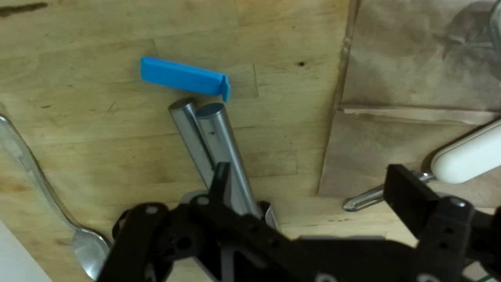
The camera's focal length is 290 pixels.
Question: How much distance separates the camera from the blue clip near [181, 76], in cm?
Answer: 18.4 centimeters.

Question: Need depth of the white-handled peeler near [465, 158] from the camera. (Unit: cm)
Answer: 19.3 centimeters.

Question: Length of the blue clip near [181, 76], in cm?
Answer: 6.0 centimeters.

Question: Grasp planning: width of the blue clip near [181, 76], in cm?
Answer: 1.6 centimeters.

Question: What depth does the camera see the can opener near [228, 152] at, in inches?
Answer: 7.2 inches.

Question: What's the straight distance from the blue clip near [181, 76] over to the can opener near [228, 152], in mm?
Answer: 57 millimeters.

